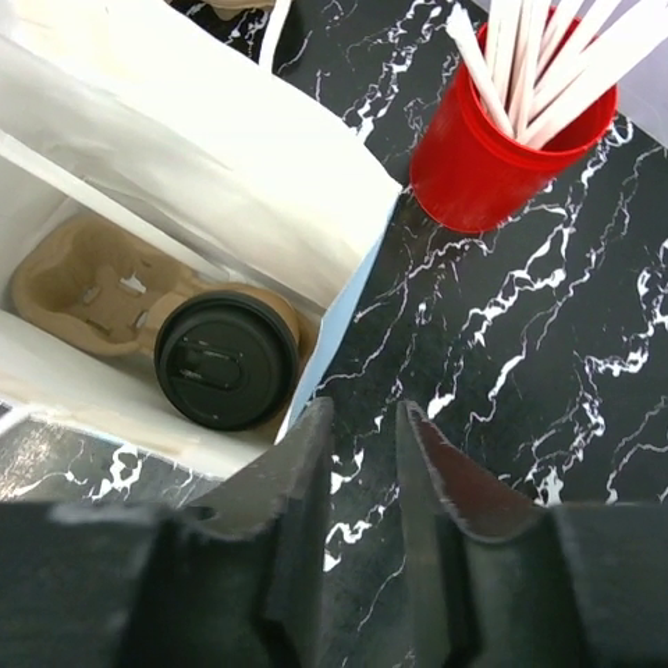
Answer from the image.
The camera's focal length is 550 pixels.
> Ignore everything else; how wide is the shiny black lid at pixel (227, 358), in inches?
3.3 in
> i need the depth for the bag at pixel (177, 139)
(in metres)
0.282 m
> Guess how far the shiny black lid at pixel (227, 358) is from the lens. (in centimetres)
32.1 cm
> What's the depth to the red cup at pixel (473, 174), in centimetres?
39.4 cm
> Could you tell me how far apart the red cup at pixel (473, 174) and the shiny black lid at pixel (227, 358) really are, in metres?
0.218 m
